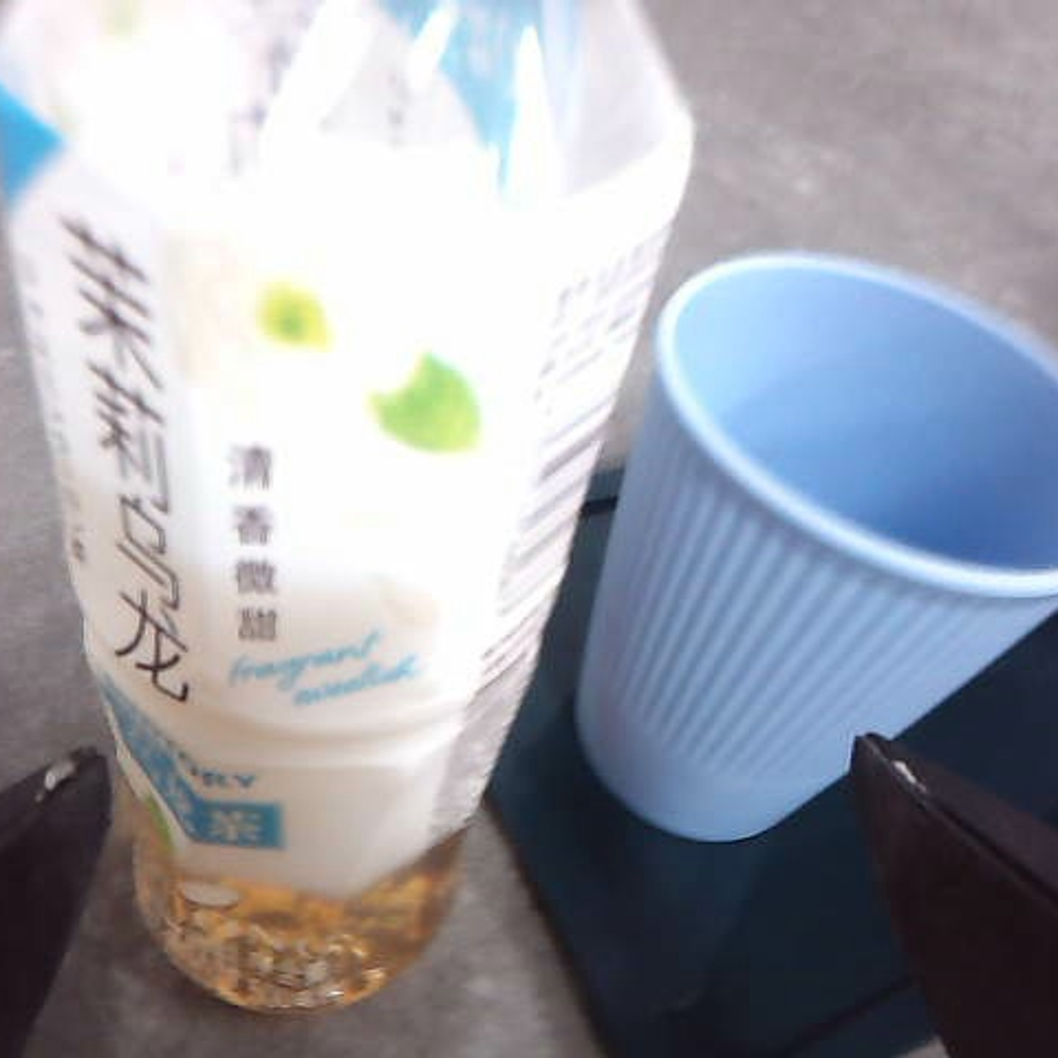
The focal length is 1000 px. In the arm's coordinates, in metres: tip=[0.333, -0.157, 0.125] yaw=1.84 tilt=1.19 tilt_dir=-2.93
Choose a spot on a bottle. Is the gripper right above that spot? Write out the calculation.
Bottle: pixel (338, 243)
Going straight down, the gripper lands at: (491, 771)
Offset right in the picture ≈ -0.020 m
Offset up in the picture ≈ -0.001 m
Picture right, in the arm's axes = (cos(yaw), sin(yaw)) = (cos(1.84), sin(1.84)) = (-0.266, 0.964)
Picture up, in the arm's axes = (-sin(yaw), cos(yaw)) = (-0.964, -0.266)
Move = offset right × picture right + offset up × picture up = -0.020 × (-0.266, 0.964) + (-0.001) × (-0.964, -0.266) = (0.006, -0.019) m
New position = tip + move = (0.333, -0.157) + (0.006, -0.019) = (0.339, -0.176) m
Distance to move = √(0.006² + (-0.019)²) = 0.01992 m
Lined up (within 0.02 m)? 0.01992 < 0.02, so yes
